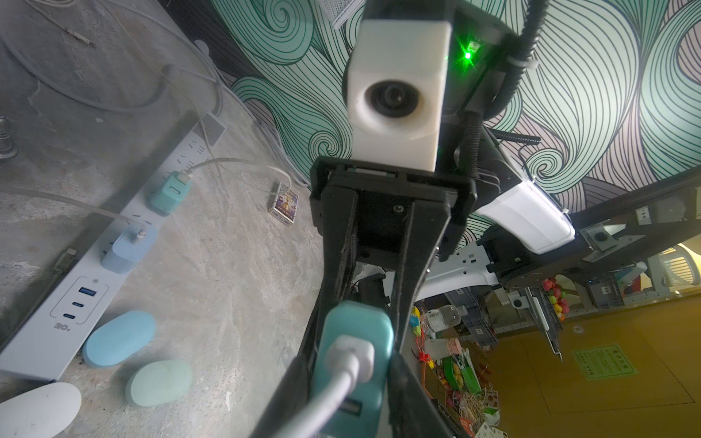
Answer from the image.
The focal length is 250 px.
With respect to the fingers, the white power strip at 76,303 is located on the left.
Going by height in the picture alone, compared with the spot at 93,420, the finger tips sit higher.
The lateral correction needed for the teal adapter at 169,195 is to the left.
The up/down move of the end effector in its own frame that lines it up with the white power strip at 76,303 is 8.3 cm down.
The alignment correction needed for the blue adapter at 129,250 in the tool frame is 22.2 cm to the left and 4.9 cm down.
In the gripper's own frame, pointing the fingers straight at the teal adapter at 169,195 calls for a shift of 22.0 cm to the left and 2.1 cm down.
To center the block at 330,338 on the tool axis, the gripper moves 0.6 cm to the left and 1.1 cm up.
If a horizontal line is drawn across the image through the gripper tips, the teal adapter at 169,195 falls above it.
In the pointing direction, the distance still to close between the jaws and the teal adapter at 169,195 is 22.5 cm.
